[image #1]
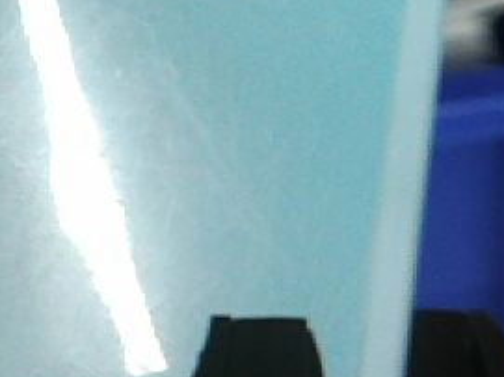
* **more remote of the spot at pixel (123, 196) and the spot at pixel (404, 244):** The spot at pixel (123, 196).
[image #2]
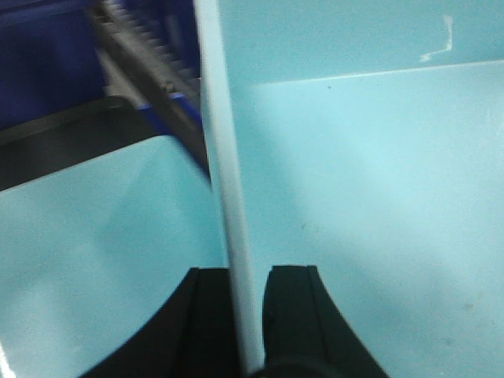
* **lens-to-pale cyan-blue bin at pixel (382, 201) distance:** 19.3 cm.
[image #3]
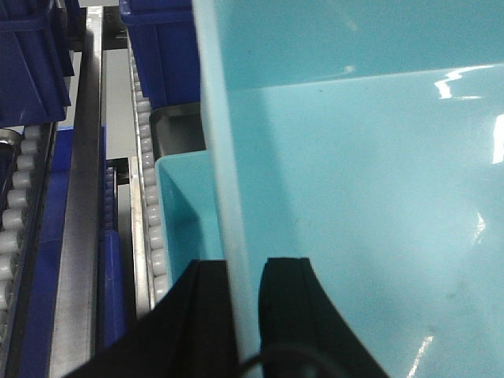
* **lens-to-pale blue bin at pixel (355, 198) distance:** 21.2 cm.
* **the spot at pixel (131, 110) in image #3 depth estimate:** 70.5 cm.
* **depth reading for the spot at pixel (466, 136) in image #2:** 20.4 cm.
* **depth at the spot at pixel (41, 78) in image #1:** 20.4 cm.
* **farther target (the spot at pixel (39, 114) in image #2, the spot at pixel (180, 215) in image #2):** The spot at pixel (39, 114) in image #2.
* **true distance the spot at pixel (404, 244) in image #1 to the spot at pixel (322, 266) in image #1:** 7.2 cm.
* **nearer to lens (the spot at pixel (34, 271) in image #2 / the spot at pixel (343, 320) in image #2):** The spot at pixel (343, 320) in image #2.
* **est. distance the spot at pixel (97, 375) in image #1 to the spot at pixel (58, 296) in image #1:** 1.8 cm.
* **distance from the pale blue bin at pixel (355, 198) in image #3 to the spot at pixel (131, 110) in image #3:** 58.4 cm.
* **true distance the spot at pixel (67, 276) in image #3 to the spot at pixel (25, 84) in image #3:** 30.7 cm.
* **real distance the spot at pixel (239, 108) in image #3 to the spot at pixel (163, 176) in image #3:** 18.7 cm.
